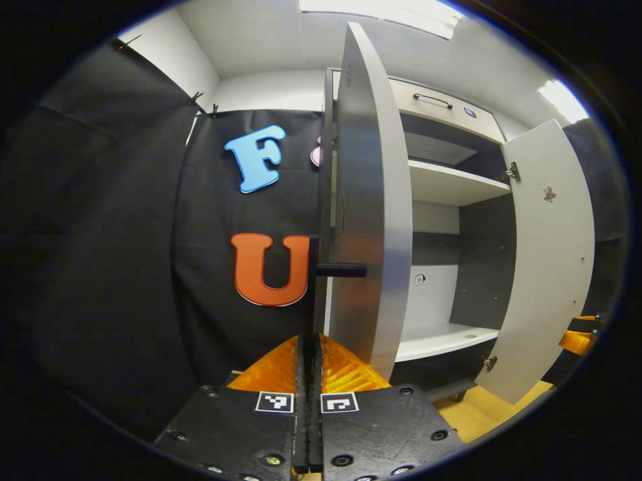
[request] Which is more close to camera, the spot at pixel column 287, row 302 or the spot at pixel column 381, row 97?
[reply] The spot at pixel column 381, row 97, by the look of it.
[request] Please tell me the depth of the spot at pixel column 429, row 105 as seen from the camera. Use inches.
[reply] 12.7 inches from the camera.
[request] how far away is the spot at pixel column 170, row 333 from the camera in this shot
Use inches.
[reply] Roughly 24.4 inches.
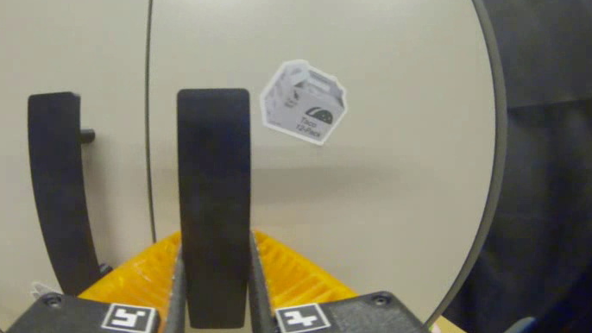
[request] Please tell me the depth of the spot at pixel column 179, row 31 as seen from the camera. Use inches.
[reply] 4.8 inches from the camera.
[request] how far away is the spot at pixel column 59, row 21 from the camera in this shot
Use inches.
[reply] Roughly 3.8 inches.
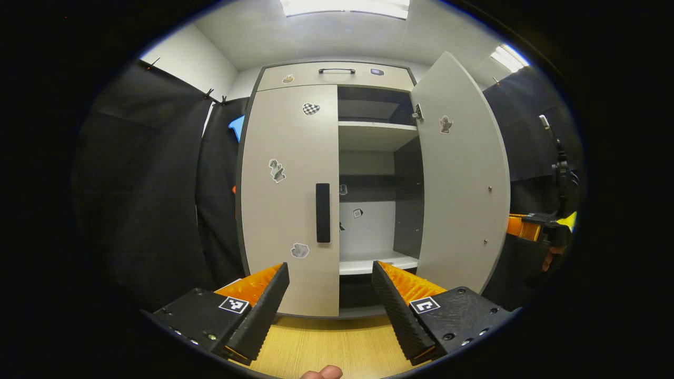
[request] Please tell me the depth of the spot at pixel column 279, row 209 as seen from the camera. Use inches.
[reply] 14.8 inches from the camera.
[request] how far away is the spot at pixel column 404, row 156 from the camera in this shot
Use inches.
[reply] Roughly 22.0 inches.
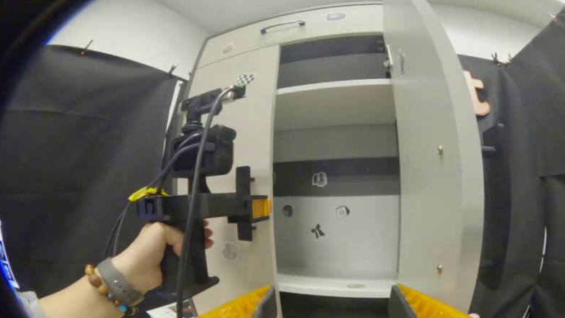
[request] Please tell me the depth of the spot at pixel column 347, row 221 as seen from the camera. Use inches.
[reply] 25.2 inches from the camera.
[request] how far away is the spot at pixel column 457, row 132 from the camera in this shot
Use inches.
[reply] Roughly 4.3 inches.
